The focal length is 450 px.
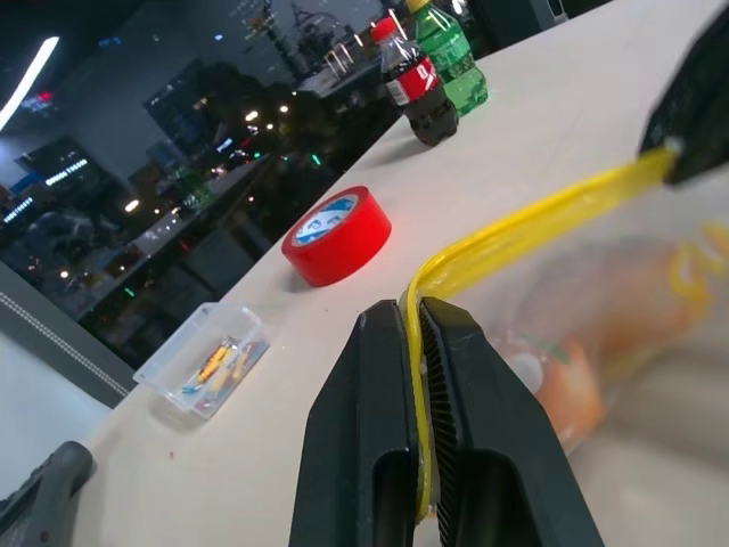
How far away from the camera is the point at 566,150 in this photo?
36.3 centimetres

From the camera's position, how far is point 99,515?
0.344 metres

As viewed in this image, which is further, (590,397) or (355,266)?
(355,266)

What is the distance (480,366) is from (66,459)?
0.440m

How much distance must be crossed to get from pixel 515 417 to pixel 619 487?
0.415 feet

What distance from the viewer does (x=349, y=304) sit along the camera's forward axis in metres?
0.384

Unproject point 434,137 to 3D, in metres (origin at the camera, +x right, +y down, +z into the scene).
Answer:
(0.083, -0.172, 0.548)

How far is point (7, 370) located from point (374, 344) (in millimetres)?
719

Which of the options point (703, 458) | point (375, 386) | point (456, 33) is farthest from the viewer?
point (456, 33)

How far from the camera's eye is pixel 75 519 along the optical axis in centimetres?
36.0

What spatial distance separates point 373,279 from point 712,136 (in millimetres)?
286

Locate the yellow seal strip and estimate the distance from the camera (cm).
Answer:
(513, 234), 10.6 cm

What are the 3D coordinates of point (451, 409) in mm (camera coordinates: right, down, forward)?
(12, 19, 64)

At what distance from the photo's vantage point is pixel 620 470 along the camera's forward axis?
6.29 inches

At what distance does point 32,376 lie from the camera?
612 mm

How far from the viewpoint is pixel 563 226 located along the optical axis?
11.0cm

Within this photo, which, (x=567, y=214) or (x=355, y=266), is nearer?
(x=567, y=214)

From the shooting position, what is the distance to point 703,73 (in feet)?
0.404
